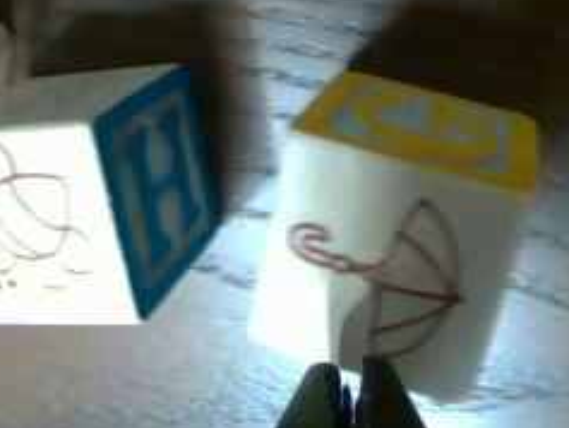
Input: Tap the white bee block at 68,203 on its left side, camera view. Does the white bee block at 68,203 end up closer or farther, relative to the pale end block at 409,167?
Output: closer
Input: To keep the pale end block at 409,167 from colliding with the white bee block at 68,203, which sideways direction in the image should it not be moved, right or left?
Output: left
